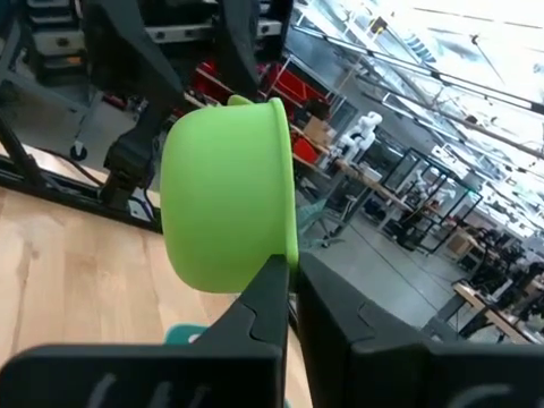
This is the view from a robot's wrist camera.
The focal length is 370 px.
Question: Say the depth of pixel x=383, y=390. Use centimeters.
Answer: about 4.6 centimeters

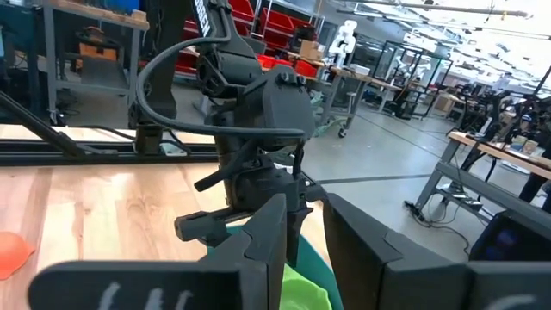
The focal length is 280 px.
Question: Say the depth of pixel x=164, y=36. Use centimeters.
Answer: about 49.1 centimeters

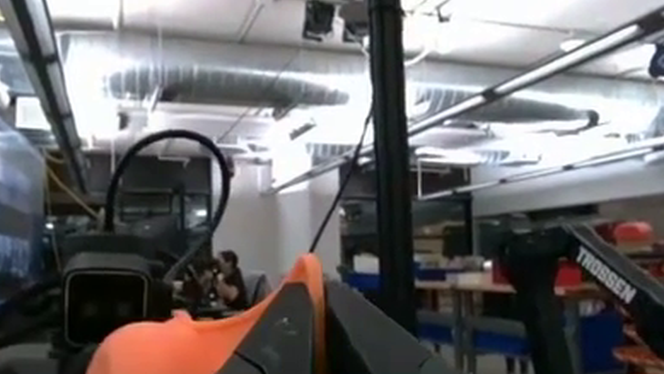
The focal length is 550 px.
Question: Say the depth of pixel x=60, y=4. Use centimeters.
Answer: about 372.2 centimeters

